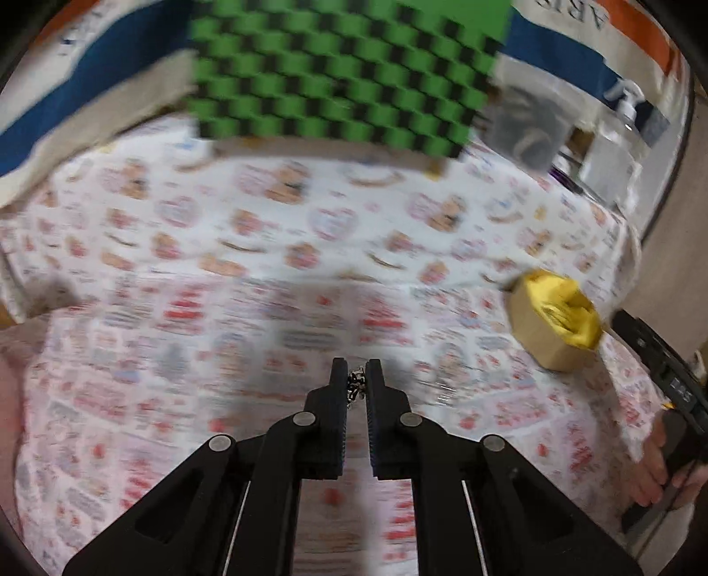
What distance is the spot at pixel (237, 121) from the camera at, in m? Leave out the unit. 0.124
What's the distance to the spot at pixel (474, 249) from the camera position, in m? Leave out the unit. 0.249
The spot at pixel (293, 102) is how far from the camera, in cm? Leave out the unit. 12.1
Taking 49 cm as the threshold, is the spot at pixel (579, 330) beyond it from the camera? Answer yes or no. no
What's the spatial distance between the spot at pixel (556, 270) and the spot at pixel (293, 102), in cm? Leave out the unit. 35.5
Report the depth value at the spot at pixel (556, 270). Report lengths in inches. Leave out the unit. 11.3
